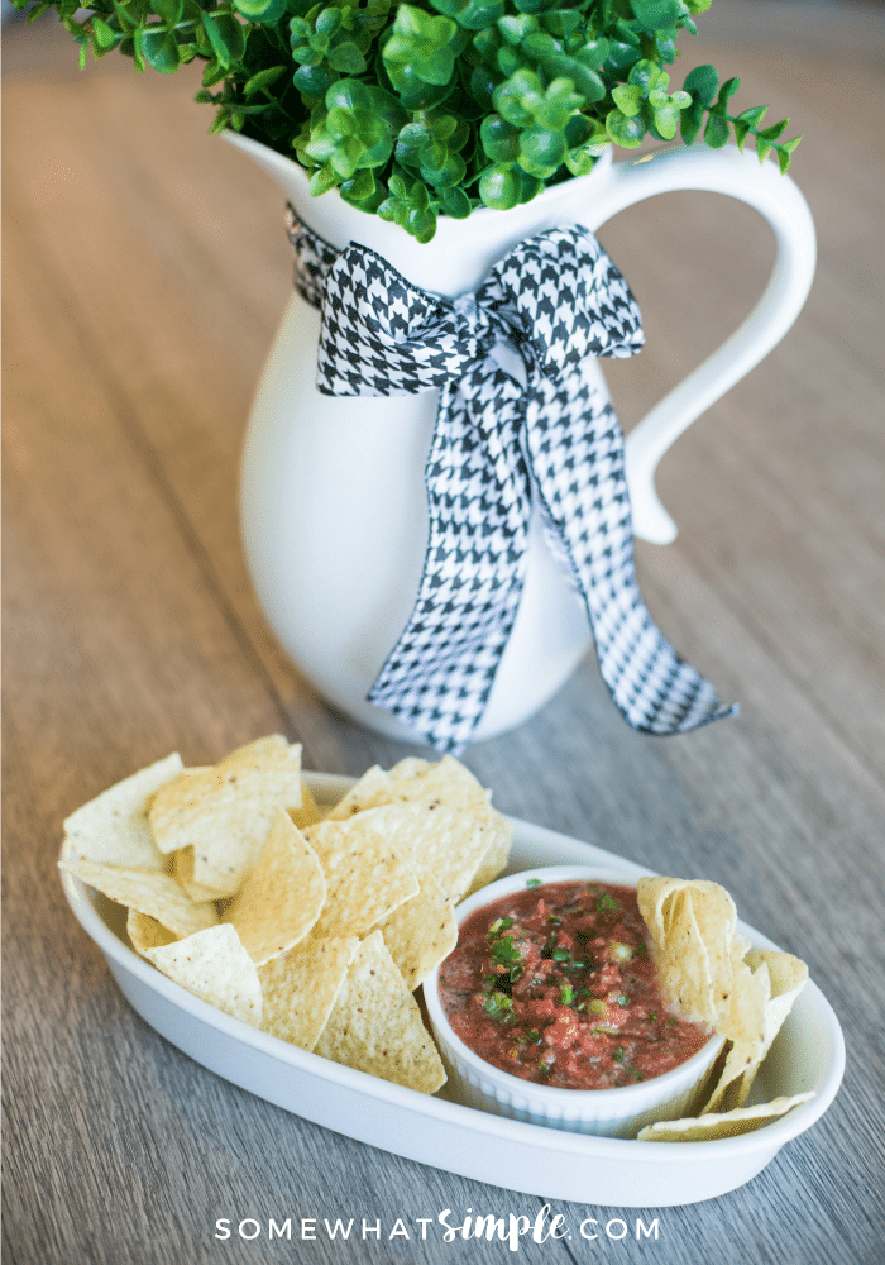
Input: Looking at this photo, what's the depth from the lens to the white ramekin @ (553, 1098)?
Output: 557 mm.
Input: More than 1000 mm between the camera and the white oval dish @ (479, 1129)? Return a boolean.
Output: False
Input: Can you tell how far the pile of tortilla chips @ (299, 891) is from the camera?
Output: 610 mm.
